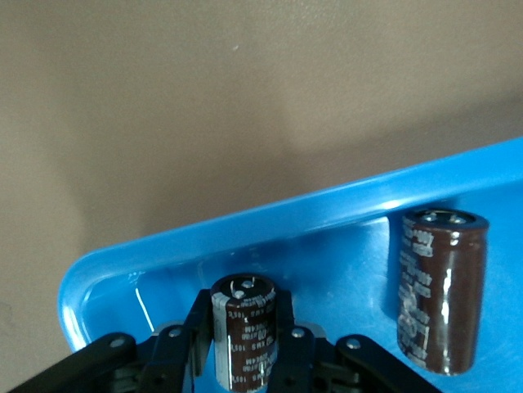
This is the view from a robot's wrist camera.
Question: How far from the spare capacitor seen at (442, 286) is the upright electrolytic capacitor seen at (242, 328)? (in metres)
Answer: 0.081

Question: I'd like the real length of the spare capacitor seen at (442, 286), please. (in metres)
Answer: 0.067

